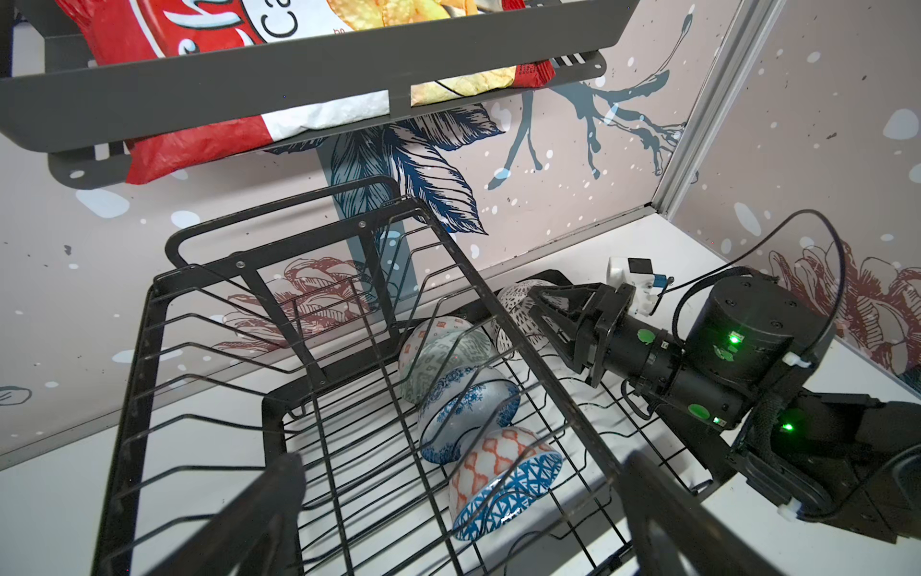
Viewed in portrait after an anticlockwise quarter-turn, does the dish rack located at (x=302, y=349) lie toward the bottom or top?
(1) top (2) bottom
2
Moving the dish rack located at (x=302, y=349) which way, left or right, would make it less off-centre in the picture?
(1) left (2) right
2
